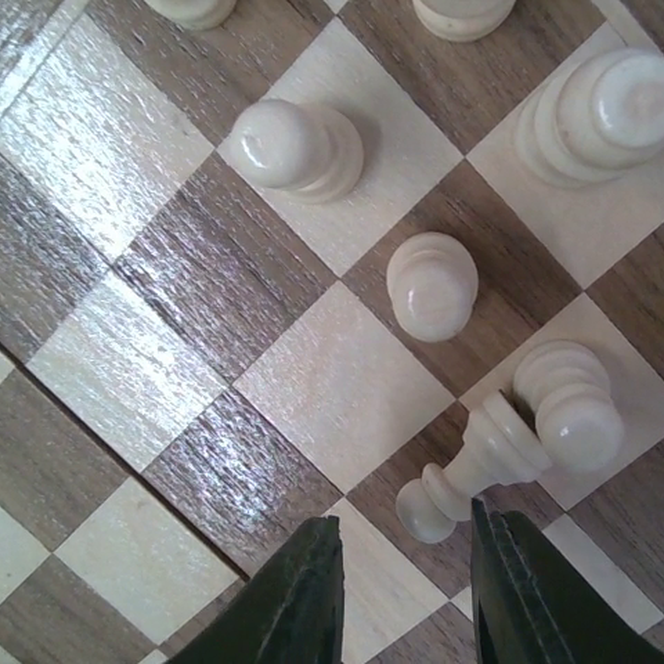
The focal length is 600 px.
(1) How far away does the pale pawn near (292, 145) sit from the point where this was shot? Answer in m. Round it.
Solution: Looks like 0.07 meters.
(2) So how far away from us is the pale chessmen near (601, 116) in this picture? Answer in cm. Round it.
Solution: Maybe 6 centimeters.
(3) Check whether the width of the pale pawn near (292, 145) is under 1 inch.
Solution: Yep
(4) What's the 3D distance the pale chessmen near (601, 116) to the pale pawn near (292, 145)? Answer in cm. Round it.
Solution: That's roughly 4 centimeters.
